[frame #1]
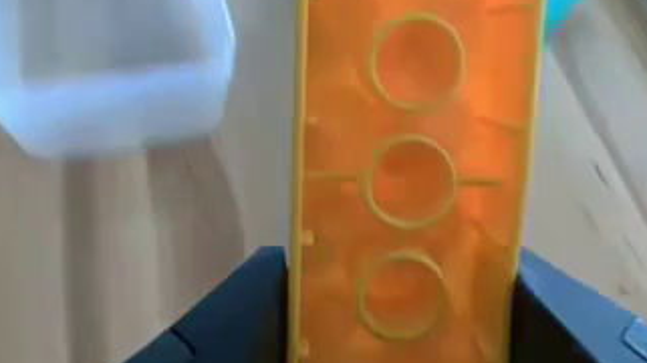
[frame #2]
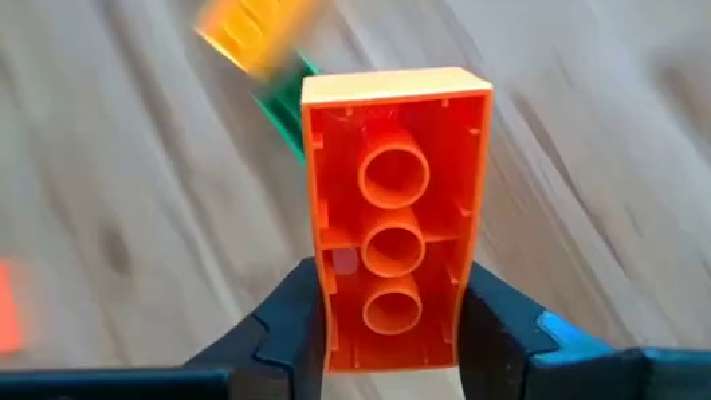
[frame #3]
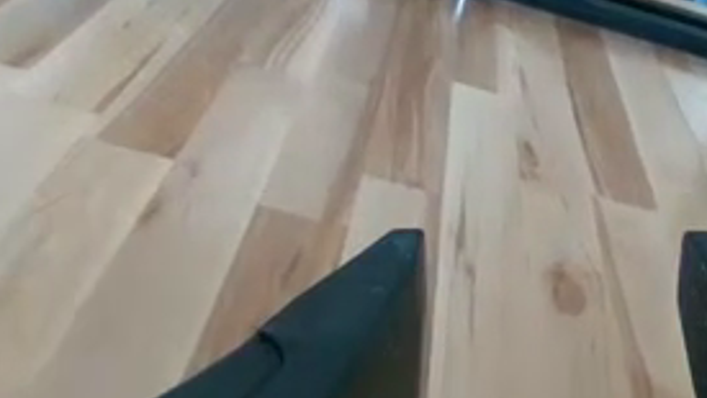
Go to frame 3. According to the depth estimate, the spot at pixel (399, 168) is 0.463 m from the camera.
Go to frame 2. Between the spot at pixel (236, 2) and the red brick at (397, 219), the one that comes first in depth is the red brick at (397, 219).
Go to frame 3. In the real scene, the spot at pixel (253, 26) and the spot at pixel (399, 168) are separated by 0.172 m, point to point.
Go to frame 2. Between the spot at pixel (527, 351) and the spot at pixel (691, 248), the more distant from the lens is the spot at pixel (691, 248).
